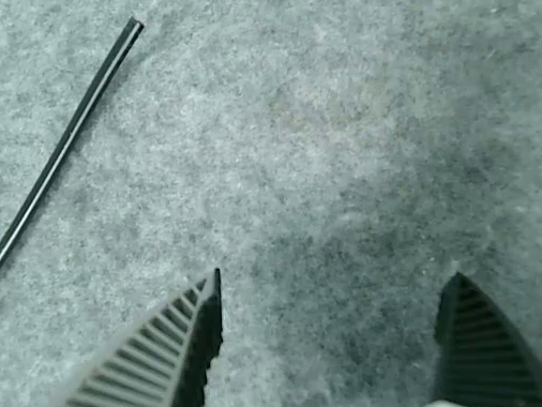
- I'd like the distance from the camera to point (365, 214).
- Its depth is about 14.3 centimetres.
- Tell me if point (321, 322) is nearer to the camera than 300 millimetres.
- yes
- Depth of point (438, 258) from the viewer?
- It's 13.7 centimetres away.
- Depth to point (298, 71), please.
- I'd say 15.4 centimetres.
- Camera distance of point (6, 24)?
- Looks like 18.2 centimetres.
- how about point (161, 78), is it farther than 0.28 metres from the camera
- no
